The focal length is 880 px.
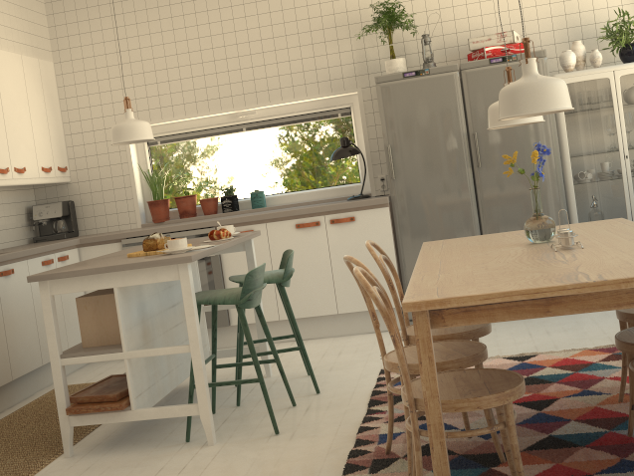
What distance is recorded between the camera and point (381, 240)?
609cm

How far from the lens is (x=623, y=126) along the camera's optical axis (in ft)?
19.3

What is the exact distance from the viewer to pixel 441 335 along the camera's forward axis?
11.9ft

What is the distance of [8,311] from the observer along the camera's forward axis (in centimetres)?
534

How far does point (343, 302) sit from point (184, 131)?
196 cm

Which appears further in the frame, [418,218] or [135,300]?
[418,218]

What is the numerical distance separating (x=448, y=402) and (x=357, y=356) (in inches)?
113

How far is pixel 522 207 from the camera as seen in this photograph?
235 inches

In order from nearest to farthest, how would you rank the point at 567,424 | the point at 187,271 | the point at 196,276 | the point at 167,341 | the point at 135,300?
1. the point at 567,424
2. the point at 187,271
3. the point at 135,300
4. the point at 167,341
5. the point at 196,276

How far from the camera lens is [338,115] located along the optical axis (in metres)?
6.79

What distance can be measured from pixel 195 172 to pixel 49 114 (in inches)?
47.8

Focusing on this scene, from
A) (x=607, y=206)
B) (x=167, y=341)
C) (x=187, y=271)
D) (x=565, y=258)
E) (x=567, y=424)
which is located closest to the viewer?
(x=565, y=258)

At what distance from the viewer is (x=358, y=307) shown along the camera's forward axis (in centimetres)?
615

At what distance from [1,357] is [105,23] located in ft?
9.52

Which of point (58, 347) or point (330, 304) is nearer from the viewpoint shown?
point (58, 347)

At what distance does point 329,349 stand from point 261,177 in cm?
170

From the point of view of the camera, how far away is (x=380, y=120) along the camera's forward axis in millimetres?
6064

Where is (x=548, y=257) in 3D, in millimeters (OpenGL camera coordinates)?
(765, -63, -2951)

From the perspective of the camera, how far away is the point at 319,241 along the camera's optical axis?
20.2 ft

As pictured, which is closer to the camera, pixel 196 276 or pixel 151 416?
pixel 151 416

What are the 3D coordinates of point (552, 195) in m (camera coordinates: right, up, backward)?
(1.57, 0.28, -5.93)

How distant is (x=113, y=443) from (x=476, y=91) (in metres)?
3.31

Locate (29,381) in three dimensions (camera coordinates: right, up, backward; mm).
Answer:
(-1838, -919, -5604)
